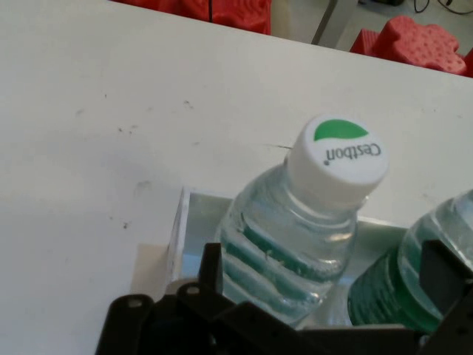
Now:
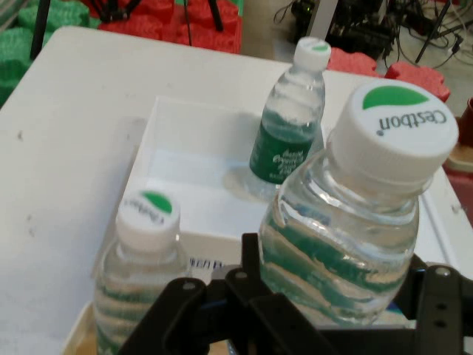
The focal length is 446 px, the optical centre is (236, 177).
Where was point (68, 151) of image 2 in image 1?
[18, 270]
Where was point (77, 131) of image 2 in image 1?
[36, 218]
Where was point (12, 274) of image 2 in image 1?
out of view
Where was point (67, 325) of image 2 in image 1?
out of view
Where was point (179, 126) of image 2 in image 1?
hidden
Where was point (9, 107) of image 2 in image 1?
out of view
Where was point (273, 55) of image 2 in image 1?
out of view
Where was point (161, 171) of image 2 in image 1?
hidden
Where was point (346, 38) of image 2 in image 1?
out of view
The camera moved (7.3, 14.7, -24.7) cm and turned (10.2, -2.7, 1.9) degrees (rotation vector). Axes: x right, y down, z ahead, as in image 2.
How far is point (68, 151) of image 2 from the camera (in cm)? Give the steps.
Same point in image 1: (18, 270)
Lens distortion: small
Without the rotation = (18, 270) rotated by (-10.2, 2.7, -1.9) degrees = (37, 361)
Shift in y = 361 − 151 = 210 px
Pixels from centre = 361 − 177 = 184 px
Depth = (focal length × move down − pixels from centre × move ahead) / shift = (446 × 14.7 − 184 × (-24.7)) / 210 = (6556.2 − (-4544.8)) / 210 = 11101 / 210 = 52.9 cm
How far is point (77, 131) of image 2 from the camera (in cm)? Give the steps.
Same point in image 1: (36, 218)
Lens distortion: small
Without the rotation = (36, 218) rotated by (-10.2, 2.7, -1.9) degrees = (57, 305)
Shift in y = 305 − 131 = 174 px
Pixels from centre = 305 − 177 = 128 px
Depth = (focal length × move down − pixels from centre × move ahead) / shift = (446 × 14.7 − 128 × (-24.7)) / 174 = (6556.2 − (-3161.6)) / 174 = 9717.8 / 174 = 55.8 cm
